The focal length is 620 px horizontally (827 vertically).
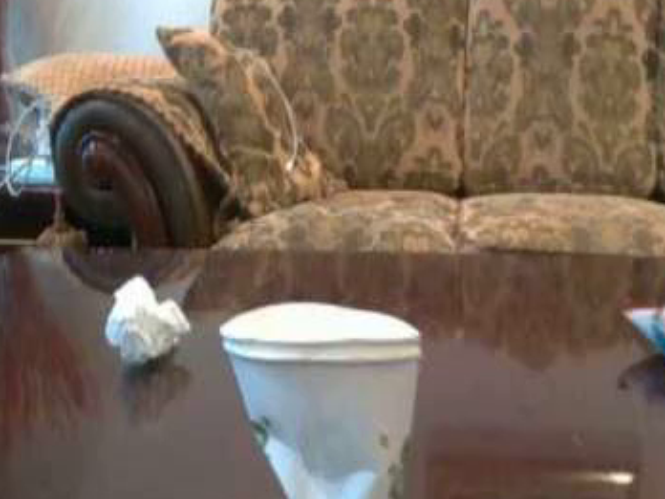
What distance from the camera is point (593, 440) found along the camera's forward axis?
0.356 metres

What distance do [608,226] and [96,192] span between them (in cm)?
102.6

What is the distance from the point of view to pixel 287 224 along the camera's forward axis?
50.59 inches

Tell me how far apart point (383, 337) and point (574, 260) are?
58.0 cm

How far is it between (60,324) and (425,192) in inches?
47.96

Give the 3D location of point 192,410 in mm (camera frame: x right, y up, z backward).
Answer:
(-94, -81, -425)

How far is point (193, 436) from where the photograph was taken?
1.279 ft

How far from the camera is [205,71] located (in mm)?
1441

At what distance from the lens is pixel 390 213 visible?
4.393 feet

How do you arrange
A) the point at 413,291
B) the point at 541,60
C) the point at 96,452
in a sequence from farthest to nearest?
the point at 541,60, the point at 413,291, the point at 96,452

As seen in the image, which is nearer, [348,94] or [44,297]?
[44,297]

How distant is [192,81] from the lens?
145.1 cm

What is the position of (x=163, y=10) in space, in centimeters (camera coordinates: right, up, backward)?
(-55.2, 59.0, -218.0)

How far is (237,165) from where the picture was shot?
55.57 inches

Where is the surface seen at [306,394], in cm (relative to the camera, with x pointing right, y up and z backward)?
(-1.0, -4.3, -24.8)

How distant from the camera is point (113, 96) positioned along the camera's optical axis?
1.312 m

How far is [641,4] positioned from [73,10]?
1.806 metres

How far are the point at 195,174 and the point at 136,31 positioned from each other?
1051mm

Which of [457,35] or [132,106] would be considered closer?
[132,106]

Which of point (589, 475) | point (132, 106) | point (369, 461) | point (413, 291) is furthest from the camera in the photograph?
point (132, 106)

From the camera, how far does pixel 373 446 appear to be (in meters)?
0.251

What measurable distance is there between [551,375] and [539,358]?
0.032m
